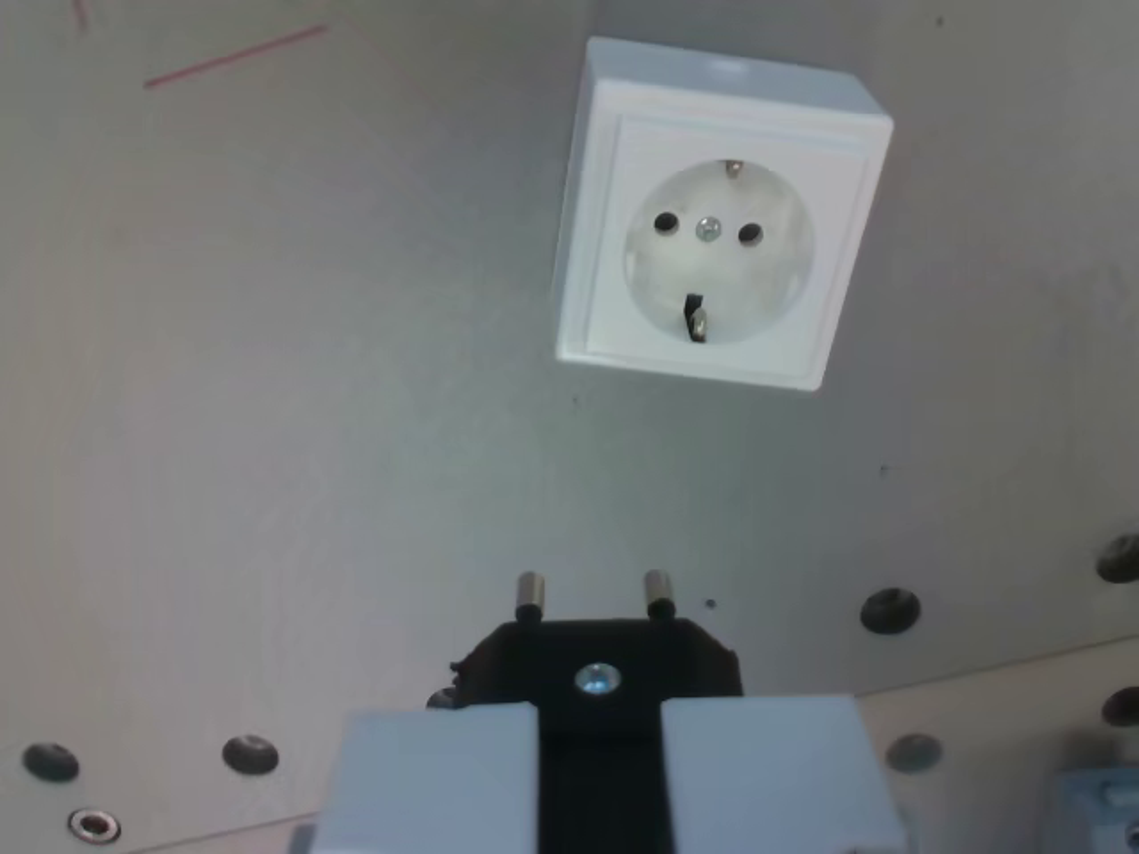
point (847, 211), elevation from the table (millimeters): 52
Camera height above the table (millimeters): 267
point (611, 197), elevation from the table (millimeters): 51
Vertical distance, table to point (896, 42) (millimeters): 0
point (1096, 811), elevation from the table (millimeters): 26
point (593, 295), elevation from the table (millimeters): 50
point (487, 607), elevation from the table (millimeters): 0
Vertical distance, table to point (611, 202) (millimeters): 51
